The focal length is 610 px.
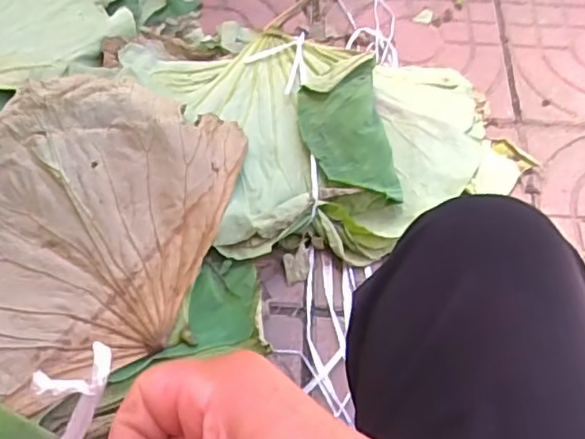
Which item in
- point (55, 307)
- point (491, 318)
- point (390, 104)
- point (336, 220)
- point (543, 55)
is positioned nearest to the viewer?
point (491, 318)

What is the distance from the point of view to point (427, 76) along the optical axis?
0.931 metres

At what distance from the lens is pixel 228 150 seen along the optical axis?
75.1 cm

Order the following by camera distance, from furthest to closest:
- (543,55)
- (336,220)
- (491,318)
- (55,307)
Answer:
(543,55)
(336,220)
(55,307)
(491,318)

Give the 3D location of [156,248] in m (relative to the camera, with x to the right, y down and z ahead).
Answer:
(-0.158, 0.034, 0.708)

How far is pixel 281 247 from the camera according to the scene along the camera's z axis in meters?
0.789

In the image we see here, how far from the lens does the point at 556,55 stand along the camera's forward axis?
99.1cm

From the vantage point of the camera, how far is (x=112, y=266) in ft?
2.242

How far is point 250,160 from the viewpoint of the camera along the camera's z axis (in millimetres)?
798

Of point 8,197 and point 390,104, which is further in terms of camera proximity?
point 390,104

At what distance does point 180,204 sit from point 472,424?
45.4 cm

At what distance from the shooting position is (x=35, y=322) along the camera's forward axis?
668mm

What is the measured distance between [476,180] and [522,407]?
538 mm

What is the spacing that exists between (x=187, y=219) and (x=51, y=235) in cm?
15.3

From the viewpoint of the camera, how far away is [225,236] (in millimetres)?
728

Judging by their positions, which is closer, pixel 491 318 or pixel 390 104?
pixel 491 318

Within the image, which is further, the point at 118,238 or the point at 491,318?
the point at 118,238

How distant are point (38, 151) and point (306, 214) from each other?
32.2cm

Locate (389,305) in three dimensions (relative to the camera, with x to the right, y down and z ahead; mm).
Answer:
(65, 58, 419)

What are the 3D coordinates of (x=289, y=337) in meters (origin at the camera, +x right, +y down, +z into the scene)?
(-0.004, 0.145, 0.752)

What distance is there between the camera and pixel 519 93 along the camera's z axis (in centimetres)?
95.1

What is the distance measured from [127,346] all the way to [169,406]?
50.3 cm

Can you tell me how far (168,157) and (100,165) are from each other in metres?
0.079
